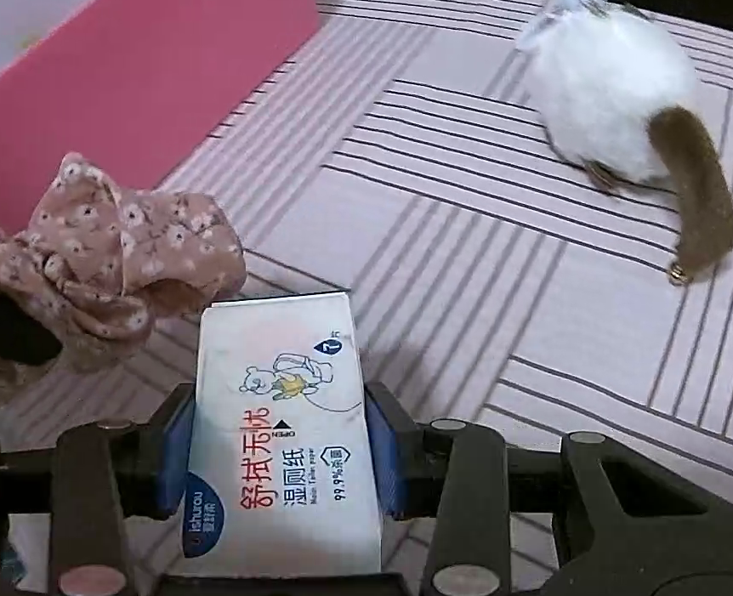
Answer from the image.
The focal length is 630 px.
> Tell me how far into the scene the point at (127, 291) sits, measured from the camera. Roughly is fine.
16 cm
> Tell me how far into the scene the point at (726, 215) sits, measured from the camera. Roughly is fine.
20 cm
> Tell me how far into the scene the point at (71, 24) sits, measured from the camera. Roughly is fine.
24 cm
> Tell me how far into the scene the point at (421, 98) sits, measured from the camera. Roughly is fine.
33 cm
> Tell me how far into the scene the point at (586, 229) sits, measured from the camera. Roughly is fine.
26 cm
